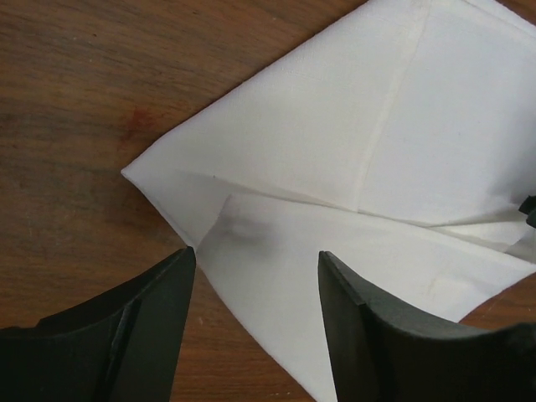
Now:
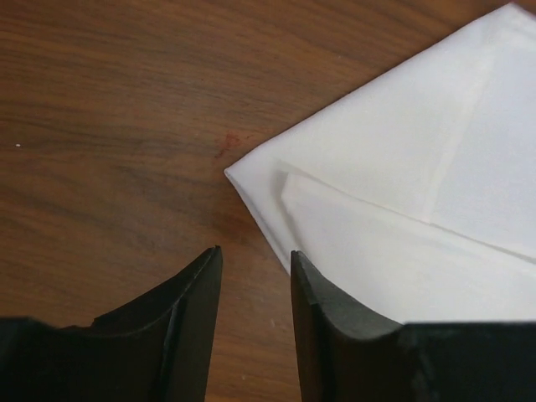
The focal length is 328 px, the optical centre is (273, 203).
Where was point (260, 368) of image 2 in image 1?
[189, 366]
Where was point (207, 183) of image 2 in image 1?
[112, 173]
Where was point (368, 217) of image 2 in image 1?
[301, 205]
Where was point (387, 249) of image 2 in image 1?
[320, 237]
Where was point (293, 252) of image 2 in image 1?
on the gripper
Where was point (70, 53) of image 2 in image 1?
out of view
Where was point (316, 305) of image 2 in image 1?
on the gripper
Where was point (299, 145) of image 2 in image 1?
[226, 126]
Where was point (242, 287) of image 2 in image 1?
hidden
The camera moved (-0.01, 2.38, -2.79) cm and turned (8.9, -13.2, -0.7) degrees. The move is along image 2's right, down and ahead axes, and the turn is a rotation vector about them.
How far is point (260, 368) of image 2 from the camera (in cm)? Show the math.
In image 1: (189, 366)
Lens distortion: small
Without the rotation = (189, 366) rotated by (-8.9, 13.2, 0.7) degrees = (260, 428)
Disparity in y = 428 - 368 = 60 px
Pixels from centre = 428 - 203 = 225 px
Depth = (focal length × move down - pixels from centre × move ahead) / disparity = (328 × 2.38 - 225 × (-2.79)) / 60 = (780.64 - (-627.75)) / 60 = 1408.39 / 60 = 23.5 cm
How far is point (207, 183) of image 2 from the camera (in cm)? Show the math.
In image 1: (112, 173)
Lens distortion: small
Without the rotation = (112, 173) rotated by (-8.9, 13.2, 0.7) degrees = (198, 223)
Disparity in y = 223 - 183 = 40 px
Pixels from centre = 223 - 203 = 20 px
Depth = (focal length × move down - pixels from centre × move ahead) / disparity = (328 × 2.38 - 20 × (-2.79)) / 40 = (780.64 - (-55.8)) / 40 = 836.44 / 40 = 20.9 cm
